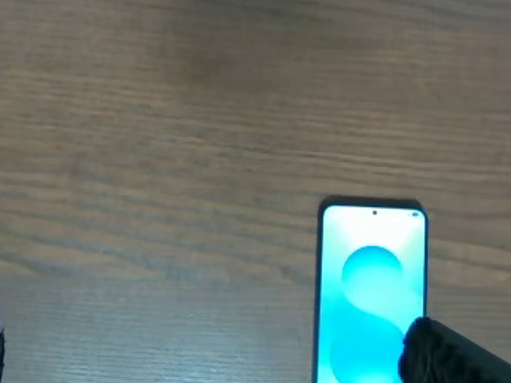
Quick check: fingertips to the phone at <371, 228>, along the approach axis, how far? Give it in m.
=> 0.212m.
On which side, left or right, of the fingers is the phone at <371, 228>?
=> Right.
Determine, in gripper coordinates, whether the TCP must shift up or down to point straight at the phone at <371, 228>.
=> Down.
